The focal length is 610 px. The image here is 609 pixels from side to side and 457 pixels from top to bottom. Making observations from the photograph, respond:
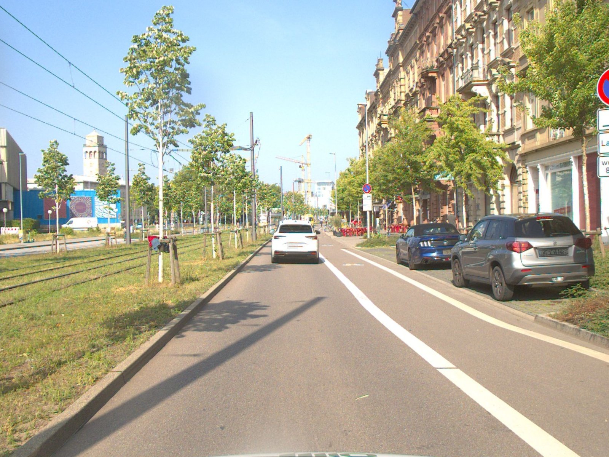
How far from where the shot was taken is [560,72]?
568 inches

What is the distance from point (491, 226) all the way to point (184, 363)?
27.0ft

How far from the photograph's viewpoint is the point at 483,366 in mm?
6768

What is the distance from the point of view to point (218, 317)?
974cm

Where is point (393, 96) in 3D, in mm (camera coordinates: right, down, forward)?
(9814, -13887, 68055)

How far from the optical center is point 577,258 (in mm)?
11529

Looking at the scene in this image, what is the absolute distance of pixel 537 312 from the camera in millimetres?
10220

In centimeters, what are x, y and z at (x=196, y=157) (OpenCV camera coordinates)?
(-418, -261, 2367)

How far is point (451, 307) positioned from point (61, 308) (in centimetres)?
704

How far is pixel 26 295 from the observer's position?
1266 cm

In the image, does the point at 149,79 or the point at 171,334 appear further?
the point at 149,79

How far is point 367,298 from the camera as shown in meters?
12.4

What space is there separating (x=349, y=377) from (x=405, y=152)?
2824 centimetres

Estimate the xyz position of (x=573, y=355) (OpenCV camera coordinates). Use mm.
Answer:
(3194, 1431, 7352)

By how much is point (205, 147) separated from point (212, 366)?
17794 millimetres

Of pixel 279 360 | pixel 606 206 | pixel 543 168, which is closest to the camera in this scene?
pixel 279 360

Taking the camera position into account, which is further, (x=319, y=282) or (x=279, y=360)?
(x=319, y=282)

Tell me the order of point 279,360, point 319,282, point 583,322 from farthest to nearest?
point 319,282
point 583,322
point 279,360

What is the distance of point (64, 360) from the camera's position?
658 centimetres

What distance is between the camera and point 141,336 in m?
7.73

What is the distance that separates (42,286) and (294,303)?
7249 mm

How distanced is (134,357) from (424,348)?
11.6ft
